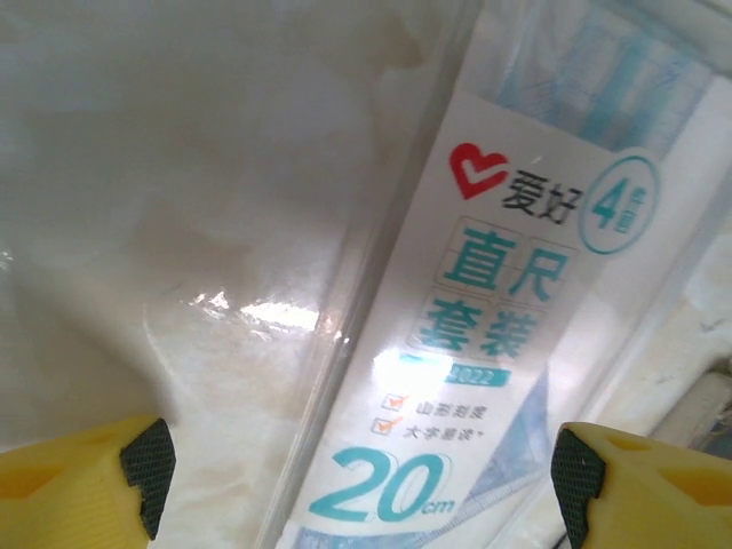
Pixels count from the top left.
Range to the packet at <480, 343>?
The depth at the packet at <480, 343> is 0.102 m.

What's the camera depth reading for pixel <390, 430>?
Seen from the camera, pixel <390, 430> lies at a depth of 0.108 m.

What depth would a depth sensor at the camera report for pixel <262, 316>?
In this image, the depth of pixel <262, 316> is roughly 0.093 m.

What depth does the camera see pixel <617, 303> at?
From the look of it, pixel <617, 303> is 0.119 m from the camera.

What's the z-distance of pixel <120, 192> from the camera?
The distance between the camera and pixel <120, 192> comes out to 0.075 m.

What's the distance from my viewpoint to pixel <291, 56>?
The depth of pixel <291, 56> is 0.072 m.

